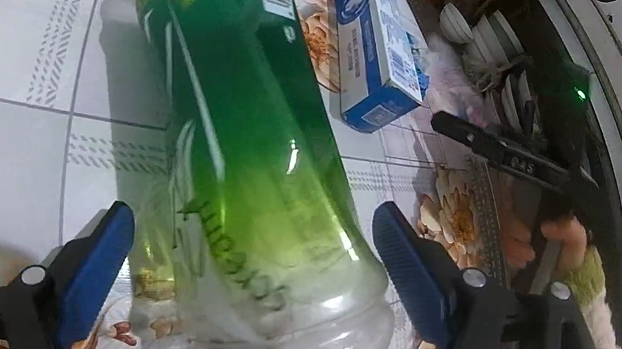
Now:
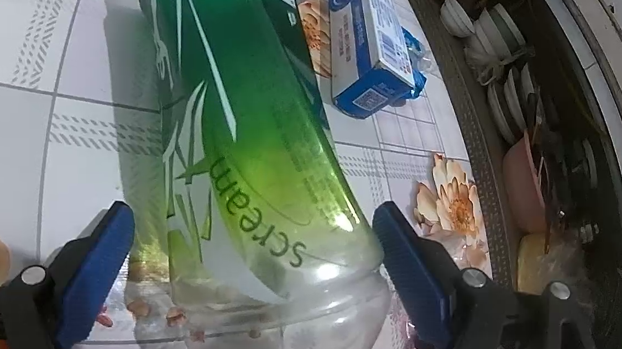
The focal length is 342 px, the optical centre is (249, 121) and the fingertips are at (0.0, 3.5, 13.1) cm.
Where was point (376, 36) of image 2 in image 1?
[387, 54]
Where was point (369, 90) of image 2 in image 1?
[378, 106]
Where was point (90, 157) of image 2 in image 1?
[108, 177]
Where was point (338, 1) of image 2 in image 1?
[346, 14]
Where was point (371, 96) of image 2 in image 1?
[380, 113]
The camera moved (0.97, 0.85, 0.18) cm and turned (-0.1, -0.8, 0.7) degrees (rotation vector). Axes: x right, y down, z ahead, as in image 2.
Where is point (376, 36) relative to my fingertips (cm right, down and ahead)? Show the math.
In image 1: (387, 54)
Lens distortion: small
With the camera's turn undone = (387, 54) rotated by (0.1, 0.8, -0.7) degrees = (392, 51)
Shift in x = 392 − 376 = 16 px
Pixels from centre = 392 − 249 = 143 px
Depth = (focal length × move right − pixels from centre × move ahead) ÷ shift = (342 × 0.97 − 143 × 0.18) ÷ 16 = (331.74 − 25.74) ÷ 16 = 306 ÷ 16 = 19.1 cm
Right of the camera ≈ 7.6 cm
Down from the camera ≈ -5.1 cm
Offset = (right, down, depth) − fingertips = (7.6, -5.1, 19.1) − (0.0, 3.5, 13.1) = (7.6, -8.6, 6.0) cm
Between the fingers? no
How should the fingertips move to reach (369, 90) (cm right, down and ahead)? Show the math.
In image 1: (378, 106)
Lens distortion: too large to triangulate
Estimated depth ≈ 19.8 cm
Right of the camera ≈ 7.2 cm
Down from the camera ≈ -1.9 cm
Offset = (right, down, depth) − fingertips = (7.2, -1.9, 19.8) − (0.0, 3.5, 13.1) = (7.2, -5.4, 6.7) cm
Between the fingers? no
